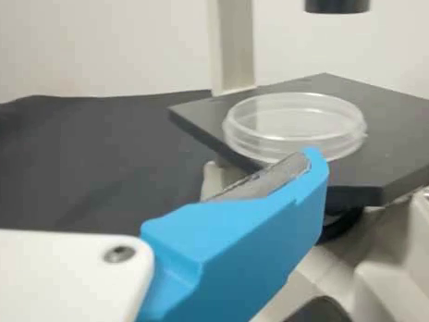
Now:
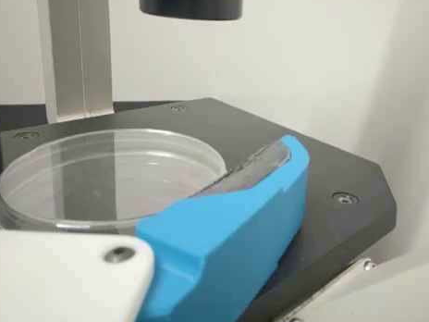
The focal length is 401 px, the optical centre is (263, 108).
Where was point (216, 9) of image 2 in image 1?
[355, 5]
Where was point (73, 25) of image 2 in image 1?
[230, 31]
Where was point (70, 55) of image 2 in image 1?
[228, 53]
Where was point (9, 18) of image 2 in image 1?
[137, 42]
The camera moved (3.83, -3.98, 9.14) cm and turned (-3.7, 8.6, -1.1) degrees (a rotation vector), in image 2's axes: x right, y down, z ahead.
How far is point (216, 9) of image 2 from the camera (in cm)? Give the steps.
Match in image 1: (355, 5)
Lens distortion: small
With the camera's turn undone = (355, 5) rotated by (3.7, -8.6, 1.1) degrees = (297, -19)
Disparity in x = 297 - 216 = 81 px
Pixels from centre = 297 - 263 = 34 px
Depth = (focal length * move right - pixels from centre * move ahead) / disparity = (401 * 3.83 - 34 * 9.14) / 81 = (1535.83 - 310.76) / 81 = 1225.07 / 81 = 15.1 cm
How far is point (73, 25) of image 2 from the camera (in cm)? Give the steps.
Match in image 1: (230, 31)
Lens distortion: small
With the camera's turn undone = (230, 31) rotated by (3.7, -8.6, 1.1) degrees = (169, 0)
Disparity in x = 169 - 73 = 96 px
Pixels from centre = 169 - 263 = -94 px
Depth = (focal length * move right - pixels from centre * move ahead) / disparity = (401 * 3.83 - (-94) * 9.14) / 96 = (1535.83 - (-859.16)) / 96 = 2394.99 / 96 = 24.9 cm
